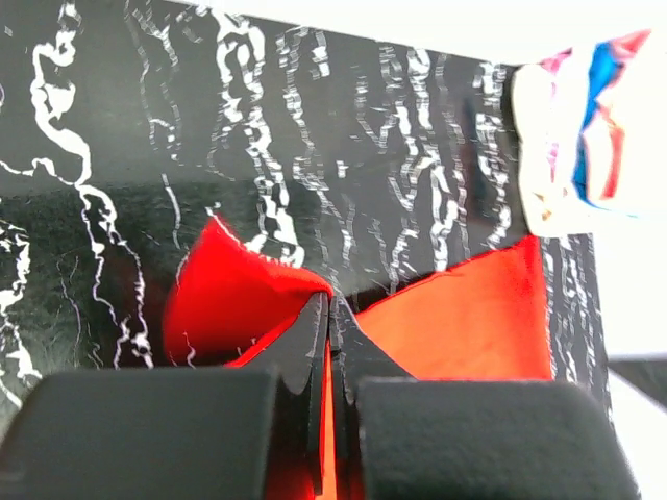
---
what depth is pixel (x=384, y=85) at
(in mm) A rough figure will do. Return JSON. {"value_mm": 417}
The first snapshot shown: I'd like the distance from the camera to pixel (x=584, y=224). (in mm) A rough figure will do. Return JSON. {"value_mm": 587}
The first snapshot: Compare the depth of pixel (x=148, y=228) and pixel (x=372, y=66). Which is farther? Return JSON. {"value": "pixel (x=372, y=66)"}
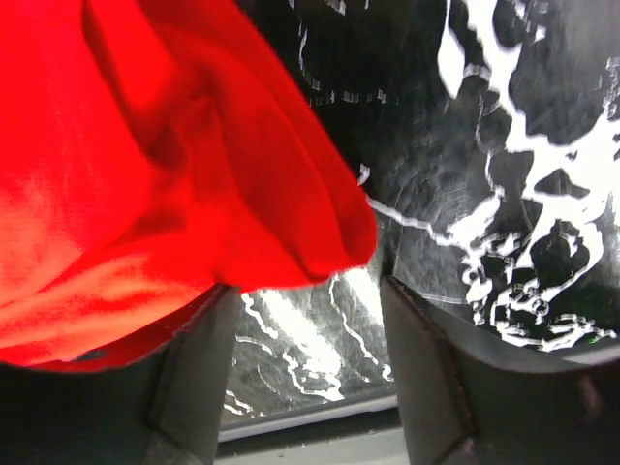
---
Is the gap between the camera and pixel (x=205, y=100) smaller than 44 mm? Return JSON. {"value": false}
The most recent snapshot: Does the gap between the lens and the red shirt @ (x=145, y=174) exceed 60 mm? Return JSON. {"value": true}
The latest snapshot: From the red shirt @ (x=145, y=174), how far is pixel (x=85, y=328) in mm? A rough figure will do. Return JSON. {"value_mm": 78}
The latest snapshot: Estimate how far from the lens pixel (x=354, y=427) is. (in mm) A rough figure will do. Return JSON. {"value_mm": 234}
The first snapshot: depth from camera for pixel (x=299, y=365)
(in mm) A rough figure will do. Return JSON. {"value_mm": 85}
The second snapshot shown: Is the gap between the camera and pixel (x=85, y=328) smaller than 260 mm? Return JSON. {"value": true}
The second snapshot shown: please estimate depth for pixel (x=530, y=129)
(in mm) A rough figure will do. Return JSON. {"value_mm": 108}
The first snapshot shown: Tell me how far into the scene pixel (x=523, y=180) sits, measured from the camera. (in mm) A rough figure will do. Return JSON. {"value_mm": 552}
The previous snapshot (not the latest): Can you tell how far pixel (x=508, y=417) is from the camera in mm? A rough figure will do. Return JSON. {"value_mm": 31}
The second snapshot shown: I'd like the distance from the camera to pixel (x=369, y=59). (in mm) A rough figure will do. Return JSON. {"value_mm": 99}
